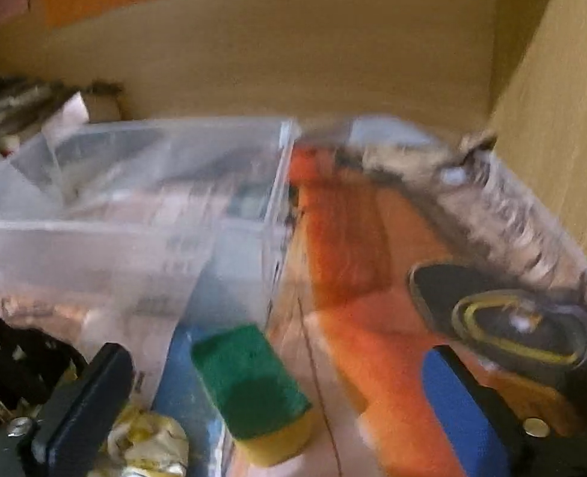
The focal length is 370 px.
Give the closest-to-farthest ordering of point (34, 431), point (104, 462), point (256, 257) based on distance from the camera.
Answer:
point (34, 431), point (104, 462), point (256, 257)

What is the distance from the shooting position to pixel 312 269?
0.844ft

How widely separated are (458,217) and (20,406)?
334mm

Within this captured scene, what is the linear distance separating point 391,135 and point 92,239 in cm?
32.6

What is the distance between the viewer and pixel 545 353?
18.1cm

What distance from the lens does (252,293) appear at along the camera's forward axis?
195mm

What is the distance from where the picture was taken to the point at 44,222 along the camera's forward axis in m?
0.179

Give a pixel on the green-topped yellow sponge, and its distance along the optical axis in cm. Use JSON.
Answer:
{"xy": [256, 399], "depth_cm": 13.6}

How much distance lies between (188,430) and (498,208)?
12.65 inches

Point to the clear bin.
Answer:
(118, 236)

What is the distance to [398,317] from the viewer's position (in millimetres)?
214

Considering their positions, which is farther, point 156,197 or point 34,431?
point 156,197

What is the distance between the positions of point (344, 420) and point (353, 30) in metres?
0.348

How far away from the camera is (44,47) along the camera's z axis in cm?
35.7

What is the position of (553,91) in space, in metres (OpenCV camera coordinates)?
(0.202, -0.115, 0.220)

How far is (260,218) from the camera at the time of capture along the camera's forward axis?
0.311 meters

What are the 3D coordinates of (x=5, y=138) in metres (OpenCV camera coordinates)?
(-0.329, -0.118, 0.320)

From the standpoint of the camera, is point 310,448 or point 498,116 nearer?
point 310,448

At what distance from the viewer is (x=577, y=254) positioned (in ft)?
0.655
